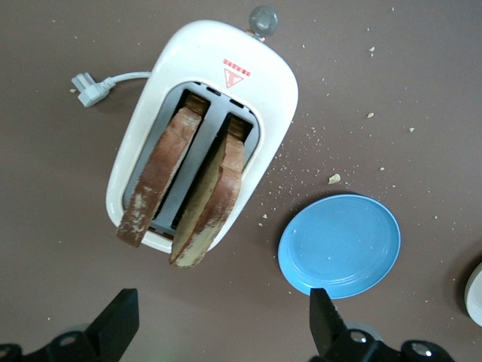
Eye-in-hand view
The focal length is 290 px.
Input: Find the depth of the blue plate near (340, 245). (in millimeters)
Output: ~487 mm
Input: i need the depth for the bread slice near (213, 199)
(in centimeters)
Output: ~20.0 cm
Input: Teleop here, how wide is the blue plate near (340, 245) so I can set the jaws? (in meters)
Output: ~0.194 m
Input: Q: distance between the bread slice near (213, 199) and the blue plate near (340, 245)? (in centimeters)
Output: ~35.3 cm
